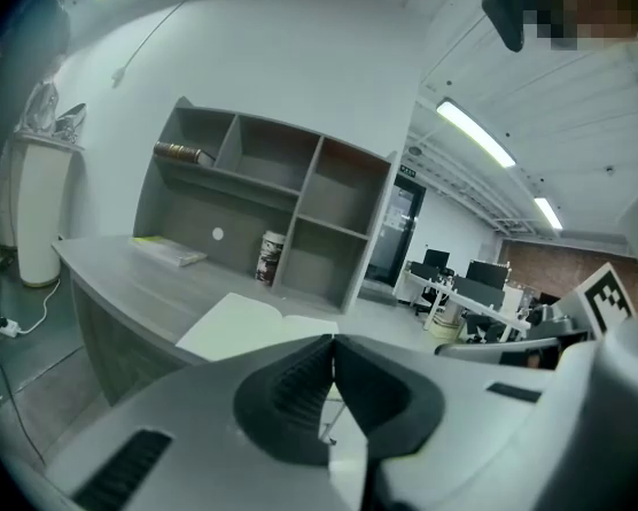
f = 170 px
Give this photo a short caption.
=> Gripper facing a grey desk with shelves
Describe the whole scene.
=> Dark gripper fingers point toward a grey desk with cubby shelves against a white wall, holding a few items such as an open book with blank pages and a patterned cup. To the right, the room opens into an office with desks, monitors and a dark door under bright ceiling lights. On the left, a pale cylindrical stand with shiny silvery material on top stands by the wall.
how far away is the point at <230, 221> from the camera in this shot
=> approximately 64.0 cm
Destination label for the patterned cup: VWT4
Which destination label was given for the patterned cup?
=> The patterned cup's destination label is VWT4.
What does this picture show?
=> A wide-angle view from a gripper shows a grey desk with a shelf unit, an open book and a patterned cup, with an office area in the background.
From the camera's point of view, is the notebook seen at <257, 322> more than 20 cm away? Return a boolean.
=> true
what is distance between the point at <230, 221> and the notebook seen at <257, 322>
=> approximately 45.9 cm
